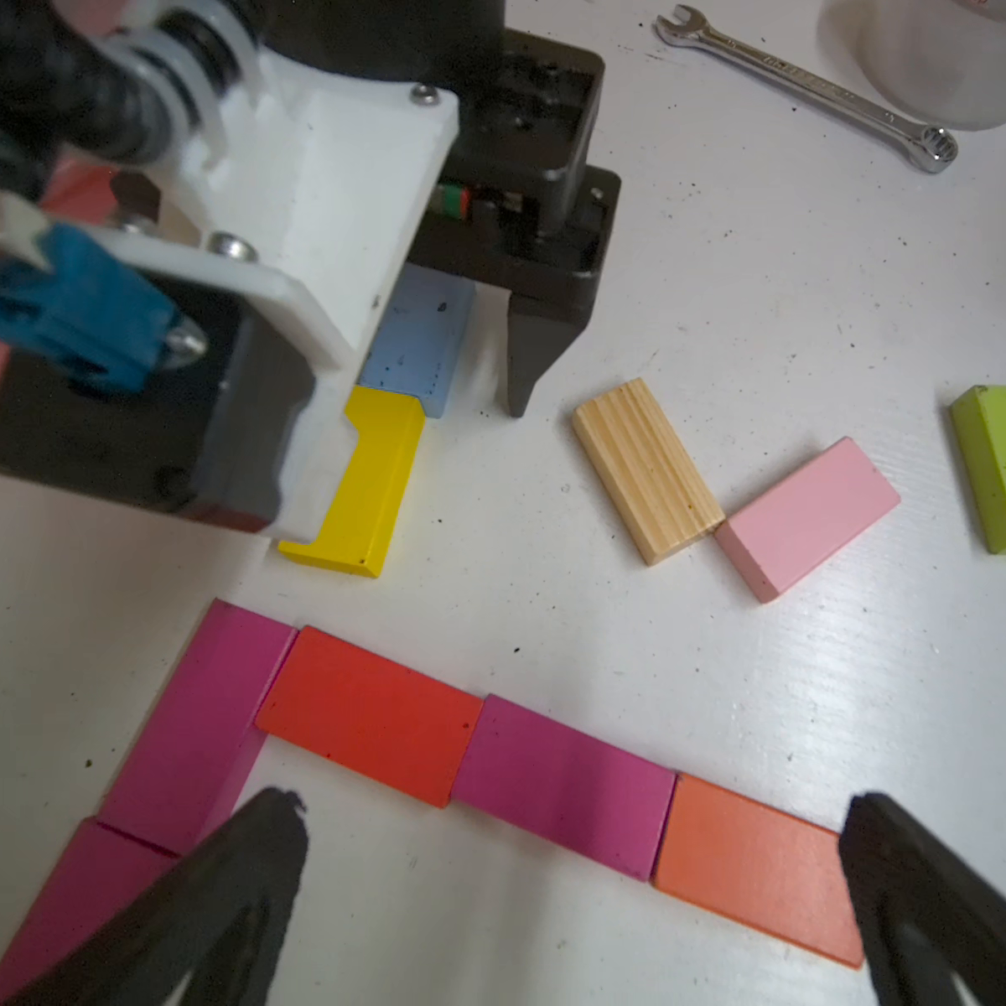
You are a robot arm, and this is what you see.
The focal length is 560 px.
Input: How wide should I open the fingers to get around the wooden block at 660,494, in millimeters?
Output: Around 31 mm.
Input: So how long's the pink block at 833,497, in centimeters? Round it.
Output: Around 6 cm.
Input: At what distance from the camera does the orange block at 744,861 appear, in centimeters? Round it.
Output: Around 16 cm.
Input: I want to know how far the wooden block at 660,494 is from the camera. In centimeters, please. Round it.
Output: Around 19 cm.
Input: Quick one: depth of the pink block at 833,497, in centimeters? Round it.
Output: Around 19 cm.
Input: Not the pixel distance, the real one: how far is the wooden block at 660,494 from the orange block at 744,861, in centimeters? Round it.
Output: Around 10 cm.
